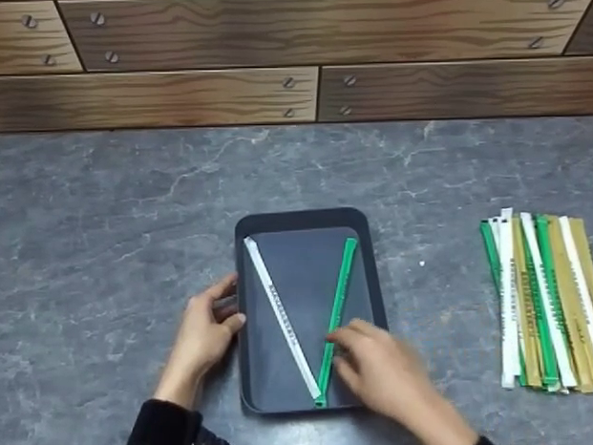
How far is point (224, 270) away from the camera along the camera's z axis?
0.726 meters

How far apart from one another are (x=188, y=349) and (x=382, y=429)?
0.828ft

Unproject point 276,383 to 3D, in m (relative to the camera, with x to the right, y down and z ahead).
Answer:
(-0.026, 0.199, 0.639)

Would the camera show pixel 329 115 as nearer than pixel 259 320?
No

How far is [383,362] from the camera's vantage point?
21.29 inches

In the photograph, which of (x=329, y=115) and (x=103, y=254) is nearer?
(x=103, y=254)

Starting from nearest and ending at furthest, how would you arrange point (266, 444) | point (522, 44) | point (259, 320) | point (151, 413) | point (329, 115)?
1. point (151, 413)
2. point (266, 444)
3. point (259, 320)
4. point (522, 44)
5. point (329, 115)

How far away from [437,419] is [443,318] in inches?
8.11

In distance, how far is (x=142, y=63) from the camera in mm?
767

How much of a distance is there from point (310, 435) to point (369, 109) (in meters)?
0.511

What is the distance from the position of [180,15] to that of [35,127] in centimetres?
35.5

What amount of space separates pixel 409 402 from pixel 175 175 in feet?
1.587

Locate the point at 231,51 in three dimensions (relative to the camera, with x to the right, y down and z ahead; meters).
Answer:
(-0.095, -0.250, 0.757)

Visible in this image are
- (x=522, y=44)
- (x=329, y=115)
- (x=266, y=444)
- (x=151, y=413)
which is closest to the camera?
(x=151, y=413)

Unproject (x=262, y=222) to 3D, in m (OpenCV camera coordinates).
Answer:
(-0.047, 0.000, 0.718)

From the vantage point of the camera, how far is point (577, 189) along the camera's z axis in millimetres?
804

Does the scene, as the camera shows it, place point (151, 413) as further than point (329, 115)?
No

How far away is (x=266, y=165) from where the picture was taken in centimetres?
81.7

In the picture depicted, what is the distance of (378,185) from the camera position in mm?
800

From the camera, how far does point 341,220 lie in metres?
0.725

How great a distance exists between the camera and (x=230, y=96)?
2.753ft

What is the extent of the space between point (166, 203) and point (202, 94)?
0.193 m

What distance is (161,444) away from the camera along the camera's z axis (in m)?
0.503
